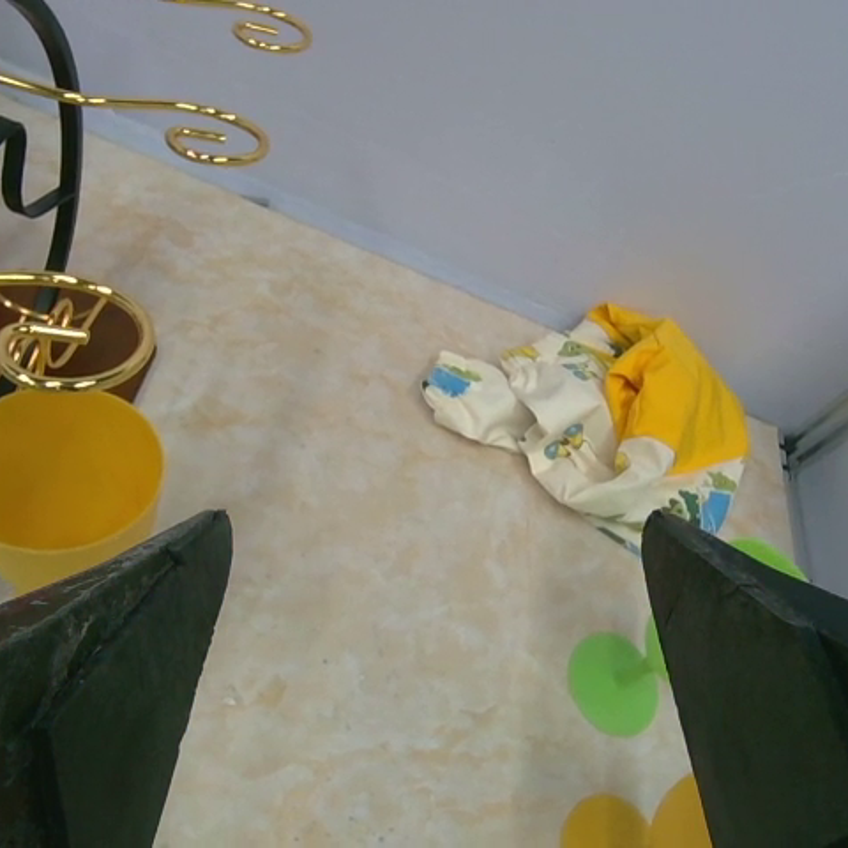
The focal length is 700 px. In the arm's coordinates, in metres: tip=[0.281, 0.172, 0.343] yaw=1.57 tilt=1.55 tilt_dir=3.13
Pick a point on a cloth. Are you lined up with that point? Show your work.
Cloth: at (628, 428)
Where the gripper would land, going straight down: (248, 805)
Gap right in the picture ≈ 0.245 m
Gap up in the picture ≈ 0.277 m
Picture right, in the arm's axes = (cos(yaw), sin(yaw)) = (cos(1.57), sin(1.57)) = (0.001, 1.000)
Picture up, in the arm's axes = (-sin(yaw), cos(yaw)) = (-1.000, 0.001)
Move = gap right · picture right + gap up · picture up = 0.245 · (0.001, 1.000) + 0.277 · (-1.000, 0.001) = (-0.277, 0.245) m
New position = tip + move = (0.281, 0.172) + (-0.277, 0.245) = (0.004, 0.417) m
Distance to move = √((-0.277)² + 0.245²) = 0.370 m
Lined up (within 0.02 m)? 0.370 ≥ 0.02, so no
